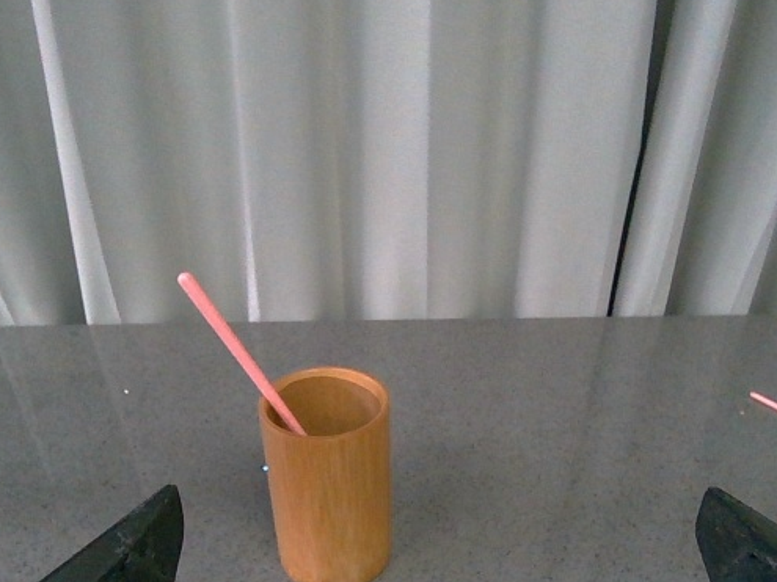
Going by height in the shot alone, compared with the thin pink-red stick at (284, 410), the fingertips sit lower.
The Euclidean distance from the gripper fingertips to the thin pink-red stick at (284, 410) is 29cm.
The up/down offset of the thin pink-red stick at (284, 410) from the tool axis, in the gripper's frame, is 15cm down.
